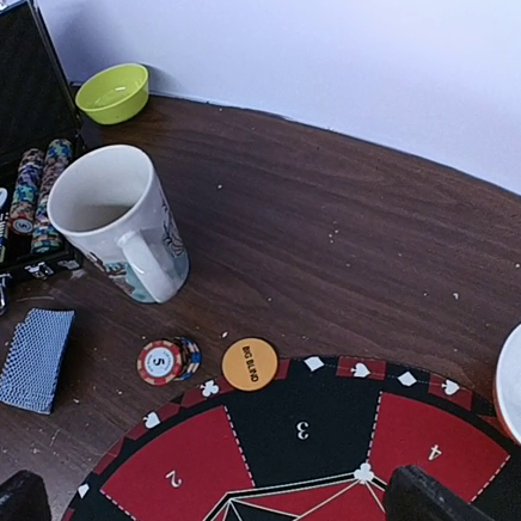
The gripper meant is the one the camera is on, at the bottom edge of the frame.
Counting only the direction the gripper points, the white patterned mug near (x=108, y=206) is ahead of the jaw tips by 29.0 cm.
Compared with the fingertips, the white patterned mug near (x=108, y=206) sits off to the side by 9.5 cm to the left.
